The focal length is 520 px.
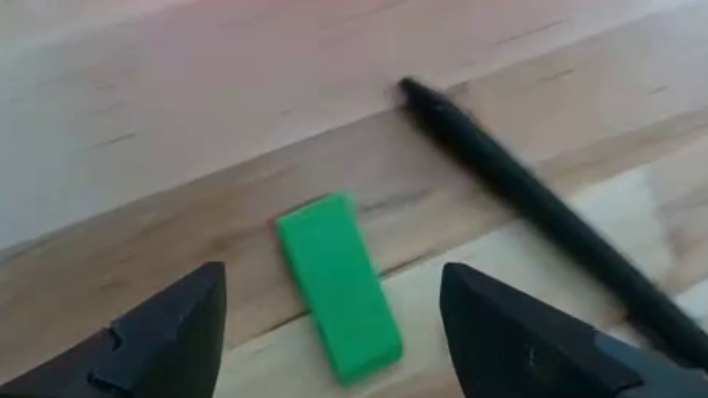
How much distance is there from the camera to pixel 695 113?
0.185 m

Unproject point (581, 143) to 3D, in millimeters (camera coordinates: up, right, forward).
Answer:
(17, 70, 169)

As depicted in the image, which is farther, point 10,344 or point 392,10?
point 392,10

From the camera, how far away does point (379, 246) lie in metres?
0.146

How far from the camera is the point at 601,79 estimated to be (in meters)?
0.173

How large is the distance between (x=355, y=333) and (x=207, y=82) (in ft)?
0.250

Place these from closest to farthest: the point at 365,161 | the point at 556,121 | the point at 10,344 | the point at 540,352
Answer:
the point at 540,352, the point at 10,344, the point at 365,161, the point at 556,121

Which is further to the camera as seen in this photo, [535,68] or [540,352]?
[535,68]

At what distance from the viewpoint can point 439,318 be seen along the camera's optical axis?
0.151 meters

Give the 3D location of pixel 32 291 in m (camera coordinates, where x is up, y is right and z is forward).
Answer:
(-0.022, -0.077, 0.117)

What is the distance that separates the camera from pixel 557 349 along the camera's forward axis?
0.238 feet

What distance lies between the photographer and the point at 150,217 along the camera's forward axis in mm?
126

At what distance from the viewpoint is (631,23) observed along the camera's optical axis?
0.177m

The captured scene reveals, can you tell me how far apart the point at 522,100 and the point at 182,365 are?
5.08 inches

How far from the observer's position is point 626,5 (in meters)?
0.177

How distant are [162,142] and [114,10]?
35 mm

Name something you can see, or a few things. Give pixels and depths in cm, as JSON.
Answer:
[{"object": "black pen", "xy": [565, 228], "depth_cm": 16.0}, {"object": "green eraser", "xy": [339, 288], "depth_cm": 13.7}]

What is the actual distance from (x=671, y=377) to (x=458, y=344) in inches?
1.53
